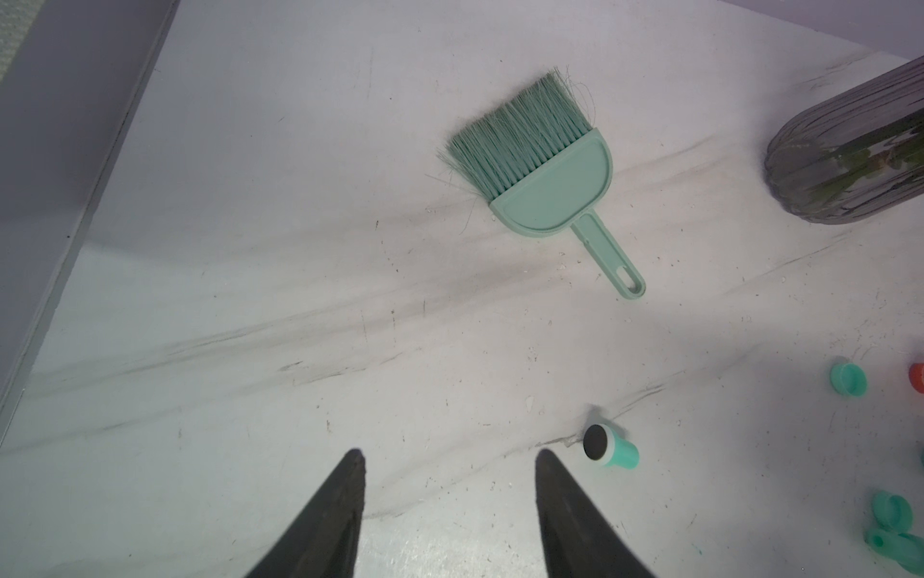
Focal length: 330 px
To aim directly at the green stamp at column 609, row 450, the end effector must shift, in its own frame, down.
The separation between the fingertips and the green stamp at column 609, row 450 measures 18.0 cm.
